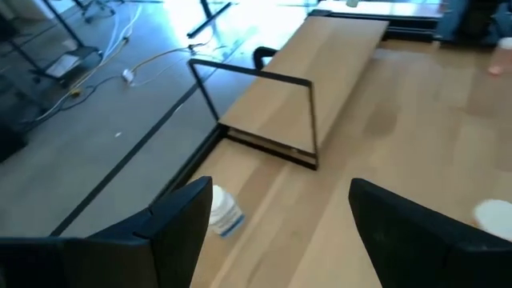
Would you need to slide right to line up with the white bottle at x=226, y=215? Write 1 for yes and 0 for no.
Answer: 0
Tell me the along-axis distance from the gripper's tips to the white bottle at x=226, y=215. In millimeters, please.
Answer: 208
